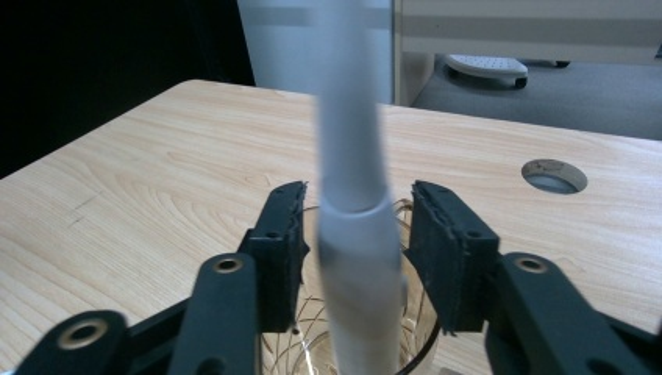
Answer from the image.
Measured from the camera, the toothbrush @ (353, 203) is 8 centimeters away.
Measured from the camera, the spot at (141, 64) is 132 centimeters away.
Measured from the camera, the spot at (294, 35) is 143 centimeters away.
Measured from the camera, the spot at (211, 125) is 44 centimeters away.
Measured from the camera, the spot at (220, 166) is 36 centimeters away.
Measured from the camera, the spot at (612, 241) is 23 centimeters away.
